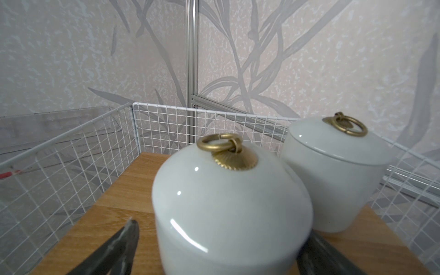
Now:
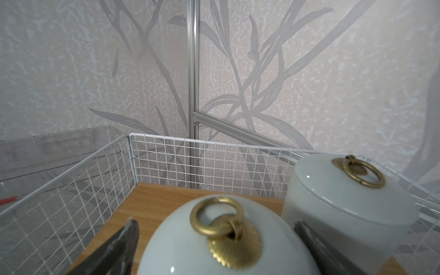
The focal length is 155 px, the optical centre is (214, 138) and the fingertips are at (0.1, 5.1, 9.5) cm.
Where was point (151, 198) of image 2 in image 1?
[155, 164]
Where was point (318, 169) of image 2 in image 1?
[311, 127]
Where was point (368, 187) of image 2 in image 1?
[352, 136]
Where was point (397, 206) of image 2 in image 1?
[375, 150]
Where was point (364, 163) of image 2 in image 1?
[350, 118]
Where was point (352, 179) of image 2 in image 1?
[339, 130]
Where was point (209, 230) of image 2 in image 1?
[214, 146]
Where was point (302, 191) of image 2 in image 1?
[297, 146]
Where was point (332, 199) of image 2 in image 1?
[322, 148]
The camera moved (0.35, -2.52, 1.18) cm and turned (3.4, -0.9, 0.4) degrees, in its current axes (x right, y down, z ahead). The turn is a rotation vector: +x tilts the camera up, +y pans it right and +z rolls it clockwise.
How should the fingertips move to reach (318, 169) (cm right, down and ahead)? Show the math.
Match in image 1: (311, 127)
Lens distortion: small, but non-square pixels can throw off triangulation
Estimated depth ~ 12.0 cm
Right of the camera ~ 8.0 cm
Down from the camera ~ 2.2 cm
Offset = (right, down, depth) - fingertips = (8.0, 2.2, 12.0) - (0.1, 5.1, 9.5) = (7.9, -2.9, 2.5) cm
Is that point where the fingertips would close? no
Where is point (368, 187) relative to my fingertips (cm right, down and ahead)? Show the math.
Match in image 1: (352, 136)
Lens distortion: small
With the camera's turn undone = (352, 136) rotated by (-3.4, 0.9, -0.4) degrees = (357, 144)
Shift in y = 144 - 187 = -43 px
Pixels from centre = 144 - 138 = 6 px
Depth = (focal length * move down - pixels from centre * move ahead) / shift = (155 * (-2.52) - 6 * 1.18) / (-43) = (-390.6 - 7.08) / (-43) = -397.68 / (-43) = 9.2 cm
Right of the camera ~ 9.2 cm
Down from the camera ~ 2.7 cm
Offset = (right, down, depth) - fingertips = (9.2, 2.7, 9.2) - (0.1, 5.1, 9.5) = (9.1, -2.4, -0.3) cm
Is that point where the fingertips would close? no
